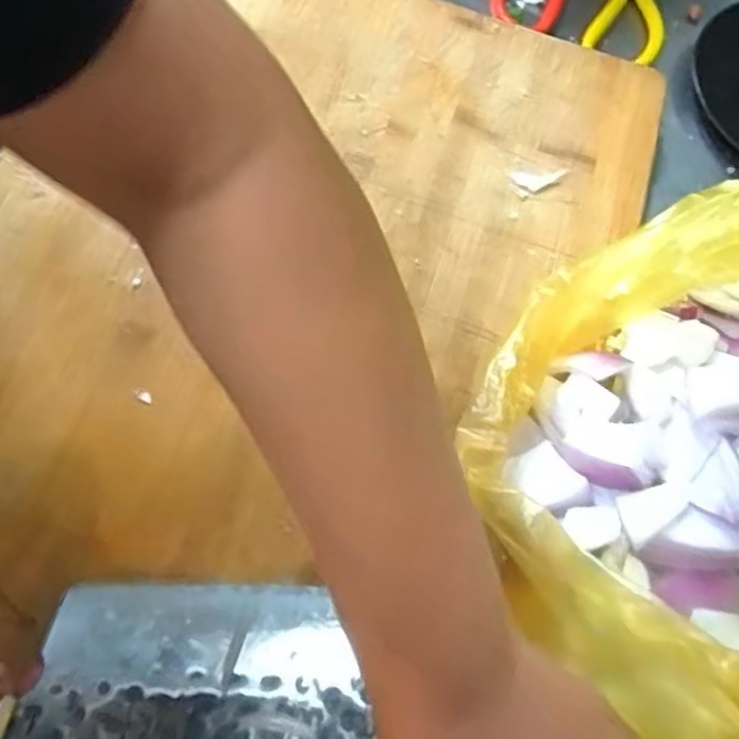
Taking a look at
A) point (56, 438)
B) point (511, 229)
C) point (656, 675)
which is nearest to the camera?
point (656, 675)

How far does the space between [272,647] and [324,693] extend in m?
0.033

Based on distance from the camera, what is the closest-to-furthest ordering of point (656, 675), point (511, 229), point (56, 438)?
point (656, 675), point (56, 438), point (511, 229)

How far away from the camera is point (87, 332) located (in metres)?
0.433

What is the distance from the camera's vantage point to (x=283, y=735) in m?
0.343

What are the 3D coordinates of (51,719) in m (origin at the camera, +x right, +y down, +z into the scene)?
(-0.135, 0.145, 0.345)

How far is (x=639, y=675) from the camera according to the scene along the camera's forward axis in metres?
0.368

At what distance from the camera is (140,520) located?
411 millimetres

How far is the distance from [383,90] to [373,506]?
0.334 m

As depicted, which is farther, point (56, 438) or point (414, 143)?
point (414, 143)

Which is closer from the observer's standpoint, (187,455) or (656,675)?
(656,675)

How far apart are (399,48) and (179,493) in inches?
12.84

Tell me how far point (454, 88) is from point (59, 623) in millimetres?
391

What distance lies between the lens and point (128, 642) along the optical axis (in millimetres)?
372

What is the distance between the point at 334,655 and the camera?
0.371 metres

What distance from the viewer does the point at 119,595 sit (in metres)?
0.390

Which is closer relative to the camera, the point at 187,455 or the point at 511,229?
the point at 187,455

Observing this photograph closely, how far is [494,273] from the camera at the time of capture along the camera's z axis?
450 mm

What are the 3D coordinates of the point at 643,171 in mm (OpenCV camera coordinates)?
(189, -140, 488)

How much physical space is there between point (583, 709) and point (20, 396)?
0.319 metres

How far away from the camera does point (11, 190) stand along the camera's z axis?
0.448 m

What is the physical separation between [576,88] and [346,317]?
340mm

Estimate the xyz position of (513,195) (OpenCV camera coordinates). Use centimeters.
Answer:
(9.4, -11.8, 47.0)
